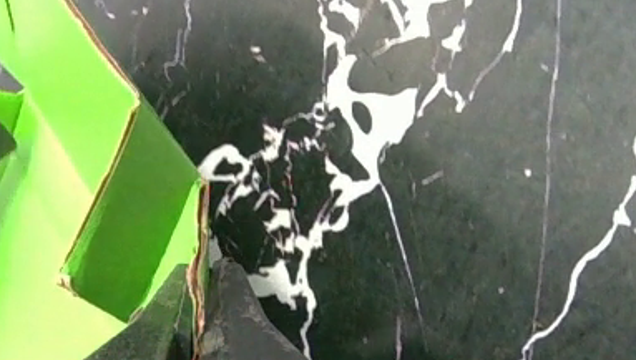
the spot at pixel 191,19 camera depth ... 22.4 cm.
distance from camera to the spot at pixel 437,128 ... 17.1 cm.
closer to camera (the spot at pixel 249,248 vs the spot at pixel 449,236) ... The spot at pixel 449,236.
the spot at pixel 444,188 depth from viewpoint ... 16.8 cm.
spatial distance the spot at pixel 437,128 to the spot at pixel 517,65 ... 2.2 cm.
